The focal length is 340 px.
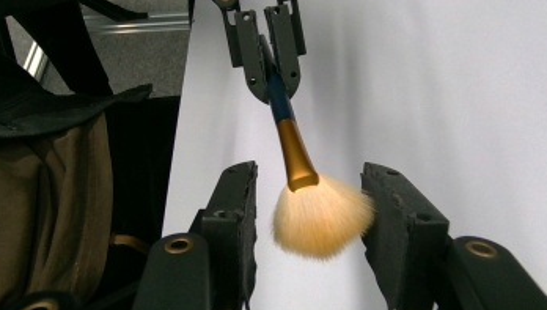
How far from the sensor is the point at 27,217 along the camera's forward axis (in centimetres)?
29.3

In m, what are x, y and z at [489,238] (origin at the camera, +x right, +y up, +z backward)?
(0.132, -0.051, -0.206)

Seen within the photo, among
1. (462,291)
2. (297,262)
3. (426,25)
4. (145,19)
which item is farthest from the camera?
(145,19)

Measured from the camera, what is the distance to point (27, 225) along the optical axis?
0.291 metres

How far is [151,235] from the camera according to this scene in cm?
35.3

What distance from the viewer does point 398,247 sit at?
0.242 ft

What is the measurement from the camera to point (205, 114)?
0.271 m

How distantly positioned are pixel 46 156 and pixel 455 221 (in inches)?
14.54

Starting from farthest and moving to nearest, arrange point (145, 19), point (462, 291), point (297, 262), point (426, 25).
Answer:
point (145, 19) > point (426, 25) > point (297, 262) > point (462, 291)

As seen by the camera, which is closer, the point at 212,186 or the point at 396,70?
the point at 212,186

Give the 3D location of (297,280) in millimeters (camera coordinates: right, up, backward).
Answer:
(15, -77, -208)

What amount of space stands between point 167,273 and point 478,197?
21.8cm

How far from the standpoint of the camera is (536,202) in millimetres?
213

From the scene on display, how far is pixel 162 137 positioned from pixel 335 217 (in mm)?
362

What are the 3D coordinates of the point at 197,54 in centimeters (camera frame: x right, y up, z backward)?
(-6.6, 8.8, -30.1)

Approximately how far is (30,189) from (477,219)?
358mm

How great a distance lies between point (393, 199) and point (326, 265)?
143 millimetres

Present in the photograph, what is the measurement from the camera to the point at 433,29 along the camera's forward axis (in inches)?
11.21

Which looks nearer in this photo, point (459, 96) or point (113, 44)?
point (459, 96)

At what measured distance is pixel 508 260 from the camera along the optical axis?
0.063 m

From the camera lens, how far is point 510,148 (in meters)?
0.230

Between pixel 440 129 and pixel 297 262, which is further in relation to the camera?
pixel 440 129

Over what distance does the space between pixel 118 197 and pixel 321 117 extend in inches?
9.24
